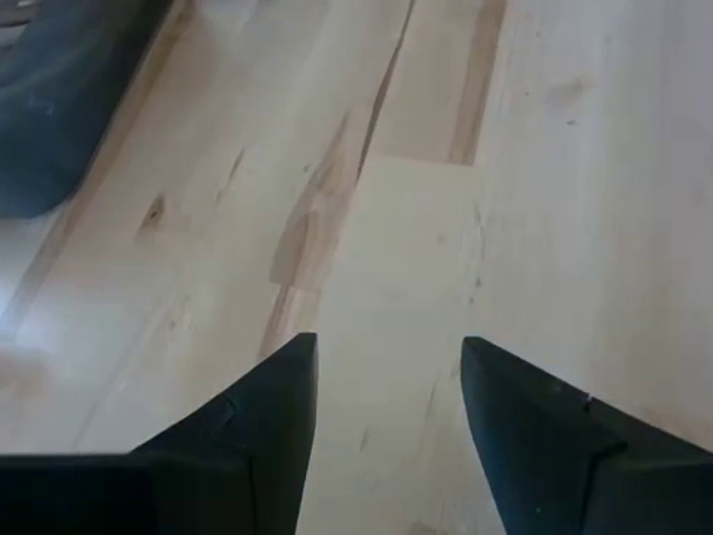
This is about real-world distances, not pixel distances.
1. What distance is there between the spot at [657, 375] and the spot at [211, 36]?
25.9 cm
2. What is the depth value of the spot at [657, 375]?
15.3 cm
3. For this image, is the spot at [427, 122] less than 9 cm away from the camera? Write 1 for yes and 0 for no.
0
4. Checking: how far is the spot at [199, 247] from my camera right now?
20.0 cm
